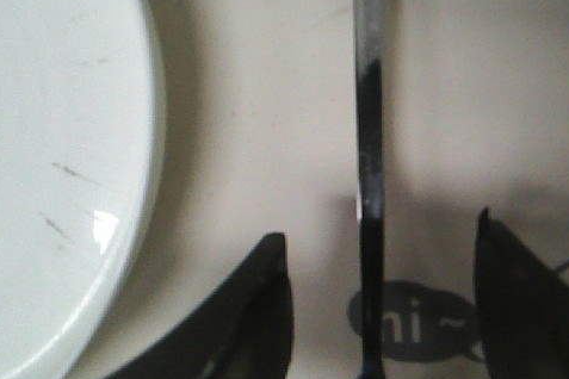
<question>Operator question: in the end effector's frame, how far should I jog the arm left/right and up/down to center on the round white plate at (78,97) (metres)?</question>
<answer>0.077 m left / 0.022 m up.</answer>
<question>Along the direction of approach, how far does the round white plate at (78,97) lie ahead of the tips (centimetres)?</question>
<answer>About 4.2 cm.</answer>
